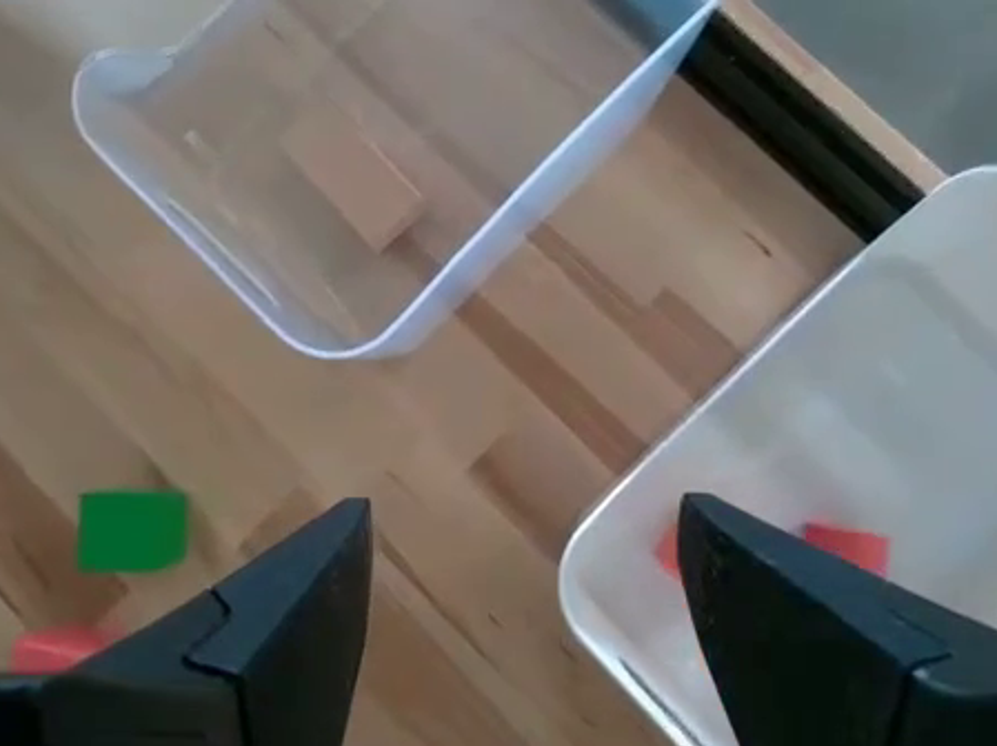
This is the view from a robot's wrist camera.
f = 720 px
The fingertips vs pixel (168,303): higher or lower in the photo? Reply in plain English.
In the photo, the fingertips appear lower than pixel (168,303).
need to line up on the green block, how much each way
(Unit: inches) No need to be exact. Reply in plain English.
The offset is 5 in left and 3 in down.
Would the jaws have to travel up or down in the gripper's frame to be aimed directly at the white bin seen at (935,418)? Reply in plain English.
In the gripper frame, the vertical direction toward the white bin seen at (935,418) is down.
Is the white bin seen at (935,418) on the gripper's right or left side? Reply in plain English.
Should be right.
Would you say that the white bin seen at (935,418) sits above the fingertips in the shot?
Yes.
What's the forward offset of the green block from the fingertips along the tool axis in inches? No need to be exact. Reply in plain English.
That'd be 6 in.
